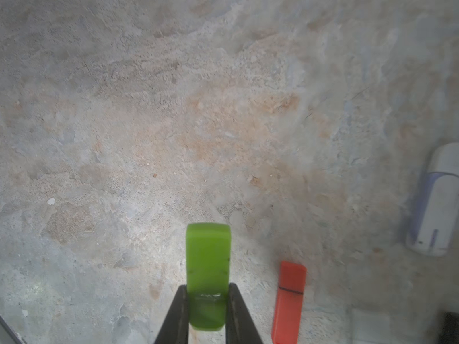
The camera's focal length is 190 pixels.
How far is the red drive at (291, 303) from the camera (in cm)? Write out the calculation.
Physical span ≈ 1.8 cm
Edge pixels: (276, 301), (302, 305)
Apparent span = sqrt((302 - 276)^2 + (305 - 301)^2) = 26 px
Depth = focal length * physical span / apparent span = 190 * 1.8 / 26 = 13.2 cm
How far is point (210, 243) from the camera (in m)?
0.08
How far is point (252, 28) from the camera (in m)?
0.16
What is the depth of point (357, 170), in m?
0.14
